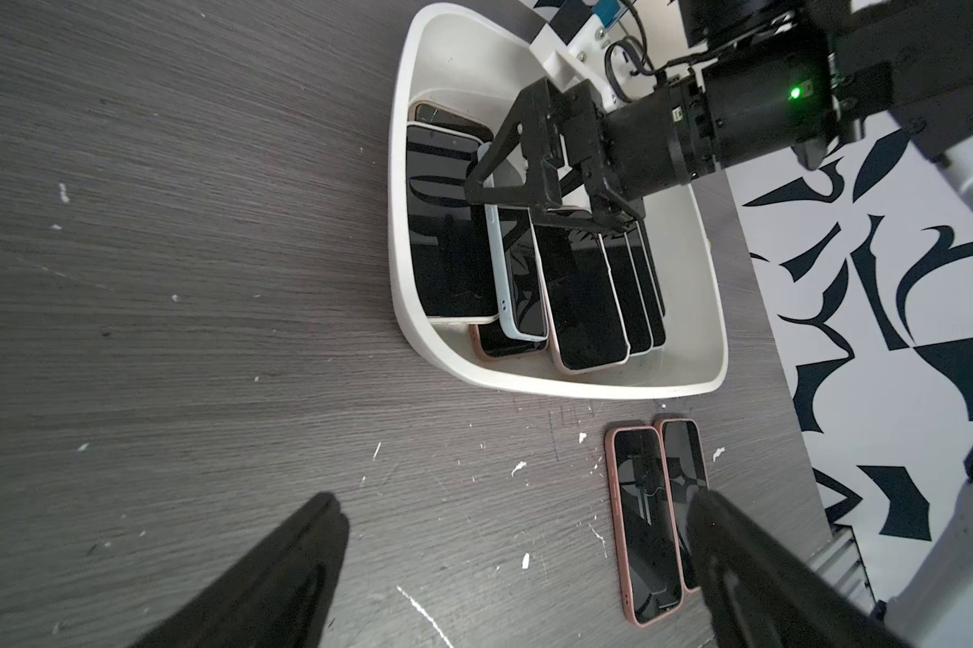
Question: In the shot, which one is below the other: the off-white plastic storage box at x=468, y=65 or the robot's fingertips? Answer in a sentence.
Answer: The robot's fingertips appear below the off-white plastic storage box at x=468, y=65 in the shot.

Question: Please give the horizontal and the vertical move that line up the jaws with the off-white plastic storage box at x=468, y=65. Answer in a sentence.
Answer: It needs 1.3 inches left and 4.7 inches up.

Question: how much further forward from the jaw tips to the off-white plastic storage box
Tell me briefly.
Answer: About 12.0 inches.

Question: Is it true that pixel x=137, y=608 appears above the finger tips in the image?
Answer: No.

